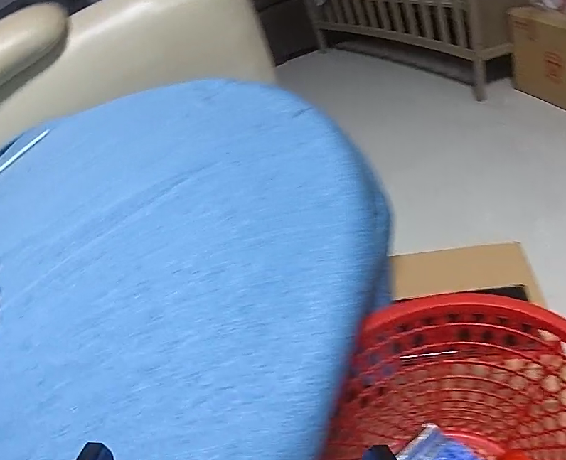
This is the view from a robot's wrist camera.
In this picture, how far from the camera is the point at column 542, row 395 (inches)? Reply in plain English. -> Relative to the camera, the point at column 542, row 395 sits at a depth of 10.0 inches.
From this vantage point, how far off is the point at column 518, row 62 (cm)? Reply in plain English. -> From the lens, the point at column 518, row 62 is about 161.7 centimetres away.
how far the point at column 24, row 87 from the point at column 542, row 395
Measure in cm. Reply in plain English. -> Between the point at column 24, row 87 and the point at column 542, row 395, the distance is 89.2 centimetres.
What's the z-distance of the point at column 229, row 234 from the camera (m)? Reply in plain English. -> In camera coordinates, the point at column 229, row 234 has a depth of 0.298 metres.
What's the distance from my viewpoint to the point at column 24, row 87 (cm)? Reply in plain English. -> The point at column 24, row 87 has a depth from the camera of 70.2 centimetres.
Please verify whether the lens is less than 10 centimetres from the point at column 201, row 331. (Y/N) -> N.
